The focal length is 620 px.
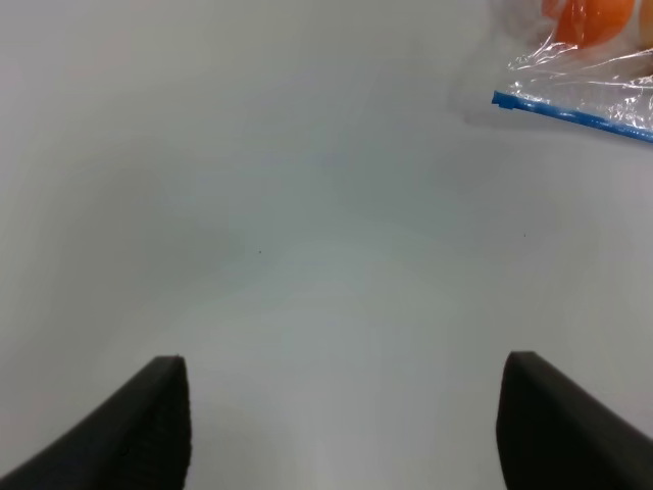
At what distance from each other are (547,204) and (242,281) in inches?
8.36

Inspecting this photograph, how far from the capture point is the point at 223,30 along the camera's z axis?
0.562 m

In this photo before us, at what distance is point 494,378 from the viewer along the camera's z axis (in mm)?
356

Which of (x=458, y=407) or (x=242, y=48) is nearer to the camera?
(x=458, y=407)

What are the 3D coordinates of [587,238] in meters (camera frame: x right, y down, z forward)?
(0.171, -0.002, 0.409)

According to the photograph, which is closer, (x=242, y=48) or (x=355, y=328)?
(x=355, y=328)

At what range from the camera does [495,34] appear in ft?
1.851

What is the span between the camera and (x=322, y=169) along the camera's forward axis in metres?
0.443

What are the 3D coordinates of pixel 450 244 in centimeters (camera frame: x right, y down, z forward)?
(8.2, 0.2, 40.7)

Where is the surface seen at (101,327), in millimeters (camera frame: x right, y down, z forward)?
(-134, 51, 375)

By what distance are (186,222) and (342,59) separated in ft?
0.677

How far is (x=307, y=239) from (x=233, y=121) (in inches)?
4.91

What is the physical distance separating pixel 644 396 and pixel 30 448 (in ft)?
1.108

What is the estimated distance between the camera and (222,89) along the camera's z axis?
500 millimetres

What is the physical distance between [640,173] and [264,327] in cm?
28.4

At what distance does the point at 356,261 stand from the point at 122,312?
148 millimetres

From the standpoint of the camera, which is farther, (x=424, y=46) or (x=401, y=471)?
(x=424, y=46)

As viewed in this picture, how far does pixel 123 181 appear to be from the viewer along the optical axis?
0.438m

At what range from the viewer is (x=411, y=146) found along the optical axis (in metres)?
0.458

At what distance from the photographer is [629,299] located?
0.383 m

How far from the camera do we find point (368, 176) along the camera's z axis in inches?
17.33
